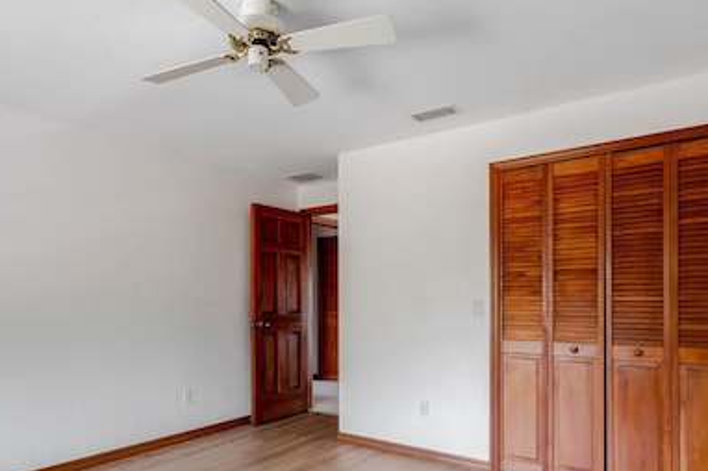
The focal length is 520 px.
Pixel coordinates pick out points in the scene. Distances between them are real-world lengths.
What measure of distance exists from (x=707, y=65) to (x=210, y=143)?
3.21 meters

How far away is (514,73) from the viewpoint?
10.4ft

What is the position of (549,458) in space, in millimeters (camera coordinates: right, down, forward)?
(1259, 1480, 3486)

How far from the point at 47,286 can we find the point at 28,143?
0.98 meters

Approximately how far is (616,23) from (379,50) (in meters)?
1.06

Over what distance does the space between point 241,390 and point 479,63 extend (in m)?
3.50

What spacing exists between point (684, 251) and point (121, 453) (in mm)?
3964

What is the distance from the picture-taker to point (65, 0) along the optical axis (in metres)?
2.18

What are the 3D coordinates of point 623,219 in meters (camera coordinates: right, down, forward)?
(1.59, -0.07, 3.45)

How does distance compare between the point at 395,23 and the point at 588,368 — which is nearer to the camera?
the point at 395,23

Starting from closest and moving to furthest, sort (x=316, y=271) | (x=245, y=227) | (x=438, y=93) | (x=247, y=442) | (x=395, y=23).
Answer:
(x=395, y=23) → (x=438, y=93) → (x=247, y=442) → (x=245, y=227) → (x=316, y=271)

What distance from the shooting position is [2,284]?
3.06 metres

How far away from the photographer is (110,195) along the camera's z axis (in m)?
3.82

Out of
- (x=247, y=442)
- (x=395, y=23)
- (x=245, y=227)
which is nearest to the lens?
(x=395, y=23)

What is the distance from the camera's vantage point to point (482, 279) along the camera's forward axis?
3874 mm

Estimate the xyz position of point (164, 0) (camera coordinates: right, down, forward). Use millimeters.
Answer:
(-820, -988, 2225)

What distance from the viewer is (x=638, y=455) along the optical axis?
10.6 ft

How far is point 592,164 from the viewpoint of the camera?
3.59 metres

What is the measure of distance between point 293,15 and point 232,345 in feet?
10.8

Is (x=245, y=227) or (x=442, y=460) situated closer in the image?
(x=442, y=460)

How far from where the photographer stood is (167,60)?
2744 mm

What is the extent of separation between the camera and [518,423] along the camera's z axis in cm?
362
